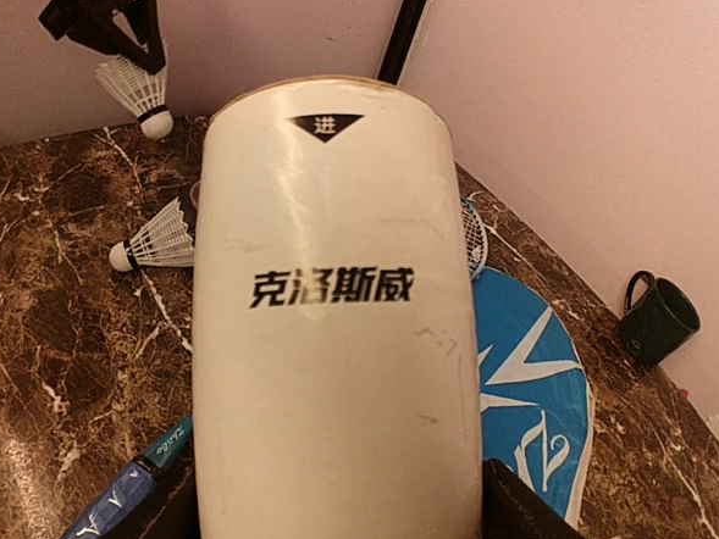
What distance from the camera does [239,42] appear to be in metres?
0.562

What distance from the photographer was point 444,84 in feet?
2.261

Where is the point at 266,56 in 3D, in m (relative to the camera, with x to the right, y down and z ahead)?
(-0.148, -0.348, 0.610)

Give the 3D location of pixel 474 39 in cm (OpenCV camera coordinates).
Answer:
(19.8, -38.8, 61.8)

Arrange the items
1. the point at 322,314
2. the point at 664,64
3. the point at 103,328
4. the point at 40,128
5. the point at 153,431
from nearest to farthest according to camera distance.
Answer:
1. the point at 322,314
2. the point at 153,431
3. the point at 103,328
4. the point at 664,64
5. the point at 40,128

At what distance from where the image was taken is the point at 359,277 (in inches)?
2.43

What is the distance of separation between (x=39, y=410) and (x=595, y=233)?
669 millimetres

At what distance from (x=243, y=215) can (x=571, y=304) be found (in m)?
0.523

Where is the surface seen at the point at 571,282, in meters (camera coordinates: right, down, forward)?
(0.296, 0.017, 0.531)

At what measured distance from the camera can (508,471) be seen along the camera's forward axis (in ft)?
0.274

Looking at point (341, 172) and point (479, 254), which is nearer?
point (341, 172)

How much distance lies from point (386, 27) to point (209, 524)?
818 millimetres

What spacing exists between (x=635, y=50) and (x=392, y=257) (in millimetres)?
596

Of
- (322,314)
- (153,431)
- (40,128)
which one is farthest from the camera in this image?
(40,128)

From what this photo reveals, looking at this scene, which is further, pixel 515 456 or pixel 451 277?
pixel 515 456

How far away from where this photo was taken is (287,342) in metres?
0.060

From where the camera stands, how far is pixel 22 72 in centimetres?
38.0

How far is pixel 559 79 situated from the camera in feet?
1.733

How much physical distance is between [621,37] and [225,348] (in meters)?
0.628

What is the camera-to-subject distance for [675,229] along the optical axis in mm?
448

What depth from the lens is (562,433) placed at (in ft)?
1.037

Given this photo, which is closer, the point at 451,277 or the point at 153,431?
the point at 451,277

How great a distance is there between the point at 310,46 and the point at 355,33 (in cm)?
9.5
